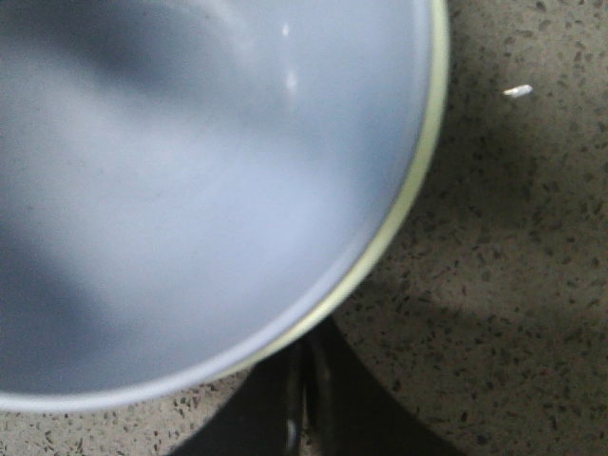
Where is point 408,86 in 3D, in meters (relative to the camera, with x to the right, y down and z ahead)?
(0.020, -0.025, 0.089)

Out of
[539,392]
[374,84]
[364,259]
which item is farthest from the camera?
[539,392]

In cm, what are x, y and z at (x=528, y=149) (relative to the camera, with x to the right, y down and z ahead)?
(6.4, -1.9, 13.3)

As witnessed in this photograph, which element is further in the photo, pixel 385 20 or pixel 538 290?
pixel 538 290

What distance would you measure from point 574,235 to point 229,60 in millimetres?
110

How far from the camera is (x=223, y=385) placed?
0.486ft

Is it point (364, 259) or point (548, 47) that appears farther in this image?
point (548, 47)

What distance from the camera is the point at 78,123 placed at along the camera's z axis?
14.4 centimetres

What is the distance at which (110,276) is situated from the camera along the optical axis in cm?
12.5

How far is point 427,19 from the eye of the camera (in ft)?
0.273

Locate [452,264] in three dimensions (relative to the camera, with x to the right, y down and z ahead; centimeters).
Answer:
(4.4, 1.4, 13.5)

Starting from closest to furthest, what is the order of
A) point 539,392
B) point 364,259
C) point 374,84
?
point 364,259 → point 374,84 → point 539,392

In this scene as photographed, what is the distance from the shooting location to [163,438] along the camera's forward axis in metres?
0.151

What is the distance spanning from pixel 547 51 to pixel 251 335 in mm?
114

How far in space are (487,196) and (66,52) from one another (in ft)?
0.430

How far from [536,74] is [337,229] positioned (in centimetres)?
7.9

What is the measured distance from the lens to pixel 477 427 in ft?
0.432

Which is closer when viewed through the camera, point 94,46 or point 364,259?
point 364,259

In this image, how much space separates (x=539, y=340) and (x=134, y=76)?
0.461ft

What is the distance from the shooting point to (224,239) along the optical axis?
0.129 m

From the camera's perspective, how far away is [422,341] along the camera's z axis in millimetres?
136

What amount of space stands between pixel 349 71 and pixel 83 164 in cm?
8.4

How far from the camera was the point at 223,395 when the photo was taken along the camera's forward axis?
0.148 metres
